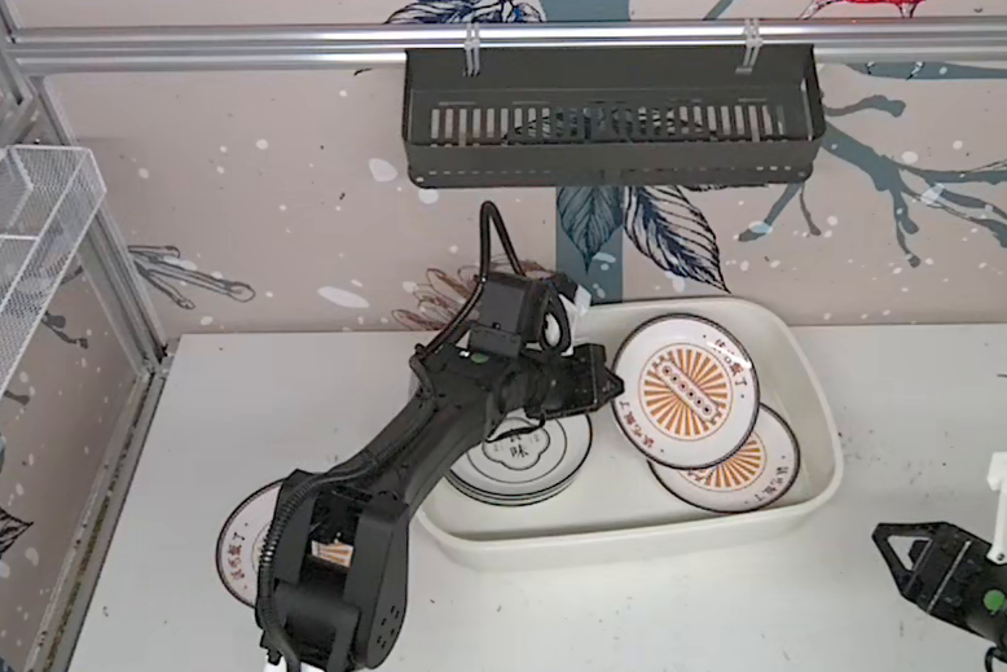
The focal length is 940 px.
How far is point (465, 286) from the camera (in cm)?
122.5
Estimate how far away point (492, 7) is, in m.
0.95
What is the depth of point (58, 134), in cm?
102.0
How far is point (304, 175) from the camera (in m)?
1.09
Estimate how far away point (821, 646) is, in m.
0.96
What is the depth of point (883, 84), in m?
1.02
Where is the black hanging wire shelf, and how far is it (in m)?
(549, 115), 1.080 m
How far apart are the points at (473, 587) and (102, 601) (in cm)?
39.7
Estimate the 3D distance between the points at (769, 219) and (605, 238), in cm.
20.2
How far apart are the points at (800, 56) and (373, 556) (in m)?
0.65
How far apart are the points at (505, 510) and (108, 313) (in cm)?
58.6
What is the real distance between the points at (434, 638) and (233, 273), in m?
0.55
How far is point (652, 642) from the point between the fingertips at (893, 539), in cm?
28.3
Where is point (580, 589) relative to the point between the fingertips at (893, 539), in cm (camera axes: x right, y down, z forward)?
-25.5, 8.0, 21.0
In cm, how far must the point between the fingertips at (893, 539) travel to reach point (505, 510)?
42.6
